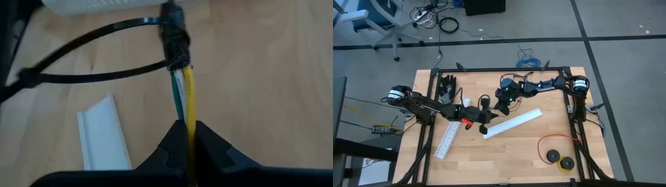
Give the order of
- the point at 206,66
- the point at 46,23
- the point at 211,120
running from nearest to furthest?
the point at 211,120 → the point at 206,66 → the point at 46,23

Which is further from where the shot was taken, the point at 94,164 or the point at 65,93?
the point at 65,93

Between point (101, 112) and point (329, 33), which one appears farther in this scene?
point (101, 112)

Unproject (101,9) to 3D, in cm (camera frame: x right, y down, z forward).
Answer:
(-10.8, -14.1, 33.5)

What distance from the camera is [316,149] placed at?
136 millimetres

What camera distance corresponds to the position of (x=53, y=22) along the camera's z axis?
0.412m

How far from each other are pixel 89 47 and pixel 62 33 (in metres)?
0.102

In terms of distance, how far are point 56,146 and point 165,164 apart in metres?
0.248

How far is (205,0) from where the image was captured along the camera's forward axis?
0.243 metres

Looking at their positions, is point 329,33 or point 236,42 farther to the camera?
point 236,42

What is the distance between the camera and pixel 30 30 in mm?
449

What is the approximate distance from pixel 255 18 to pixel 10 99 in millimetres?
416

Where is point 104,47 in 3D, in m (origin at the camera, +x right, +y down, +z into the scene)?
(-0.091, -0.067, 0.297)

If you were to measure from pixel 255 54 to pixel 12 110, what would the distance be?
1.275 ft

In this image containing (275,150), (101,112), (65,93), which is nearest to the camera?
(275,150)

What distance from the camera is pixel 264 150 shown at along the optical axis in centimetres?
15.0

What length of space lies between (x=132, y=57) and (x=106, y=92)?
0.186ft

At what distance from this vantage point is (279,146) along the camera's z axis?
147mm

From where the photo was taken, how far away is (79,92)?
28.1 centimetres

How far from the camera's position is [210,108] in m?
0.184

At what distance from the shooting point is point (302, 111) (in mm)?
150

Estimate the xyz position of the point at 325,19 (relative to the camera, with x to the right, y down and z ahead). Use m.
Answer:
(0.137, -0.063, 0.169)

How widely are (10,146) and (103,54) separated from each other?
0.672 feet
